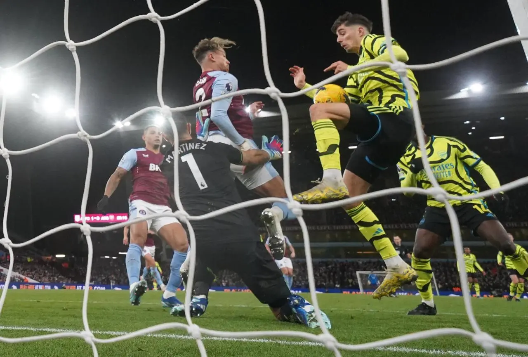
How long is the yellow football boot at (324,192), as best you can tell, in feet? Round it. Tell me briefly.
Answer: close to 1ft
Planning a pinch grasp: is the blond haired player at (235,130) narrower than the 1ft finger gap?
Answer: no
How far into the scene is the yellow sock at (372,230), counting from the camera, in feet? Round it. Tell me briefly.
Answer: The depth is 11ft.
